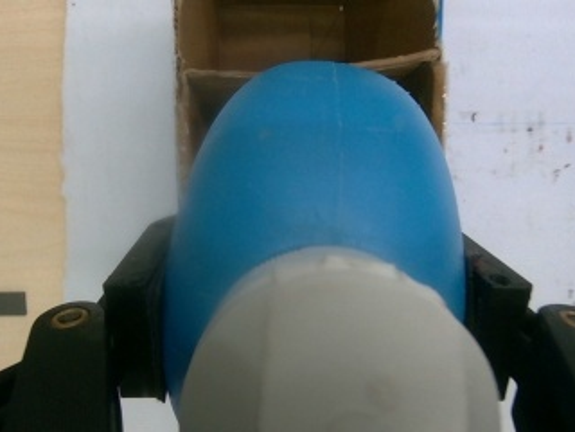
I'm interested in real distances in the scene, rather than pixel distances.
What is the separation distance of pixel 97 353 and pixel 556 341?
0.074 metres

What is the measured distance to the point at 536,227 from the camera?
0.330 meters

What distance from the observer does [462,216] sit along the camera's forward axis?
32.6cm

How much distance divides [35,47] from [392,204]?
0.354 m

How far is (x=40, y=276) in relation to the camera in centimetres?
32.2

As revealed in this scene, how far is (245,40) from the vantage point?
0.301 m

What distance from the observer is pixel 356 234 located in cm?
7.0

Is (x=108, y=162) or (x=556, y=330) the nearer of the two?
(x=556, y=330)

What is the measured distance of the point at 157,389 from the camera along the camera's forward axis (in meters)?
0.076

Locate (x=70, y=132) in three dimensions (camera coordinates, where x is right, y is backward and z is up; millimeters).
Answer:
(-176, -304, 68)

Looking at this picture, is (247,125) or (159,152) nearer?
(247,125)

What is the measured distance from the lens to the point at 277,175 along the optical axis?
7.3cm

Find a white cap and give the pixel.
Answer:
(340, 360)

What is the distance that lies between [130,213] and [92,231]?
0.117 feet

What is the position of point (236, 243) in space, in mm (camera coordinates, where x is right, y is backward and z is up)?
(-9, -71, -5)

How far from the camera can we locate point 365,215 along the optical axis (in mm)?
72
